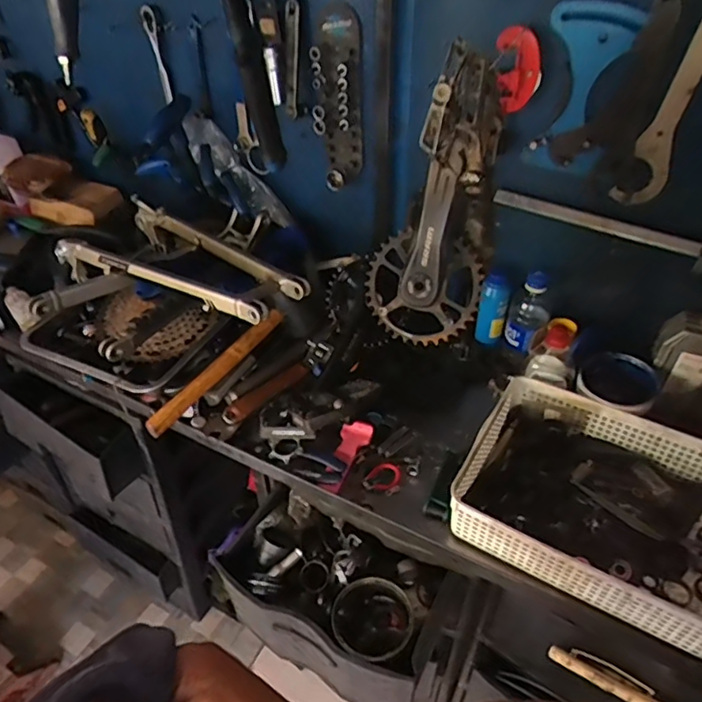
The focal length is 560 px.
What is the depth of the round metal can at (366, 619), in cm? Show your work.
Edge pixels: (371, 576), (371, 662)
True size ≈ 11.1 cm
Size in the image = 662 − 576 = 86 px
Depth = focal length × true size / size in the image = 560 × 11.1 / 86 = 72.3 cm
